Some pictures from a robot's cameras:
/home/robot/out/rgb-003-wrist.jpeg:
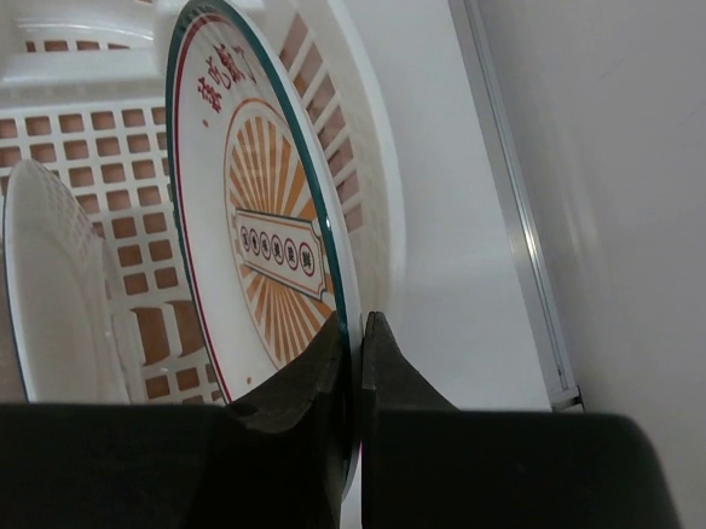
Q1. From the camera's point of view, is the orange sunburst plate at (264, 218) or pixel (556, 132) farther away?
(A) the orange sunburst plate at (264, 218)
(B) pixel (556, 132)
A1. (B)

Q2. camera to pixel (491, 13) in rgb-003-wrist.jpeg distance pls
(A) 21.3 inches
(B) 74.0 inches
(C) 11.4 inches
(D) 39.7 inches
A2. (A)

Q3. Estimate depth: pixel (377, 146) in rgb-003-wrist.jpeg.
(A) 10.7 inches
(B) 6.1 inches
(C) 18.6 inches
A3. (A)

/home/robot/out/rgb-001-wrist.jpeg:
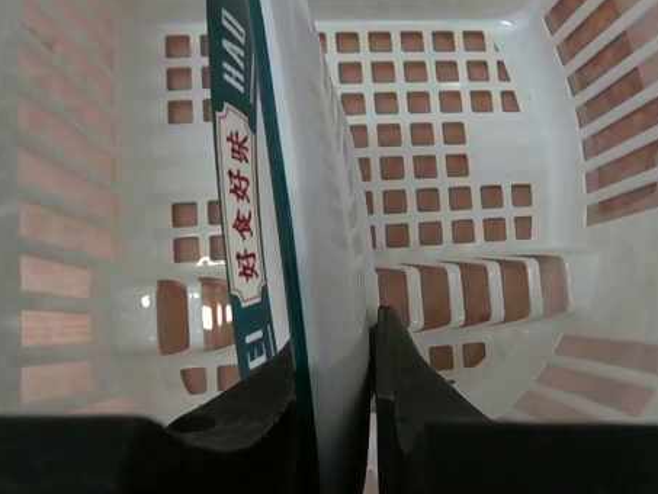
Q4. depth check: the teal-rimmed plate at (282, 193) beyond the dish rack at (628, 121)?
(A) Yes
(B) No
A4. (B)

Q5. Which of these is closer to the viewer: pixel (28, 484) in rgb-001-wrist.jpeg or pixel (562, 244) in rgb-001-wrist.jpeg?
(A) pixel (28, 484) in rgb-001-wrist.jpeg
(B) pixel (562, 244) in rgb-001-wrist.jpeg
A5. (A)

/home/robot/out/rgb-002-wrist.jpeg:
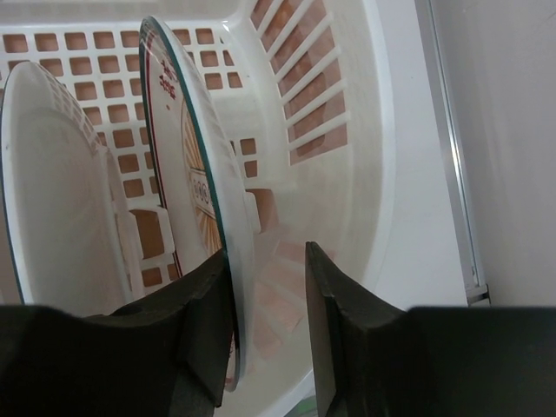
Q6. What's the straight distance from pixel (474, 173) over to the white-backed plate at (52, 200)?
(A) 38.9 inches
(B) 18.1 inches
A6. (B)

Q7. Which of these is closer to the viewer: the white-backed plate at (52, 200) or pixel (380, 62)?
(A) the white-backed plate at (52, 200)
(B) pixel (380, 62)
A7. (A)

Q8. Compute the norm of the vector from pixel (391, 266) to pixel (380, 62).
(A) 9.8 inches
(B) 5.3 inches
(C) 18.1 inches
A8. (A)

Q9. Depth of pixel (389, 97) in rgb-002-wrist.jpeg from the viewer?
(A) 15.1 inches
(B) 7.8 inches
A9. (B)

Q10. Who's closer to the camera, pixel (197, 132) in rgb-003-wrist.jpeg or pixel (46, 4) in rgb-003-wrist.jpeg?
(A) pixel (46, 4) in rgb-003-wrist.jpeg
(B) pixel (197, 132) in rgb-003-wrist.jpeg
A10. (B)

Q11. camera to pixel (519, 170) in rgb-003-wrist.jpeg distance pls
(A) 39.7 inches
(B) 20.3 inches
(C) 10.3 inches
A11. (B)

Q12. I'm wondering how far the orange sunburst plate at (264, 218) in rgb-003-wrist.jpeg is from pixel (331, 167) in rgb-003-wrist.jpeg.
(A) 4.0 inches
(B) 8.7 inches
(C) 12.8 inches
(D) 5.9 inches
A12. (D)

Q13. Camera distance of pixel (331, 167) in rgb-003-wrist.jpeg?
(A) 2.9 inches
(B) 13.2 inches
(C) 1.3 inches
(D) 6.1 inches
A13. (B)

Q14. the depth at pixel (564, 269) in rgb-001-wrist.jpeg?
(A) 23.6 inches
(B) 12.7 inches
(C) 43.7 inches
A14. (B)

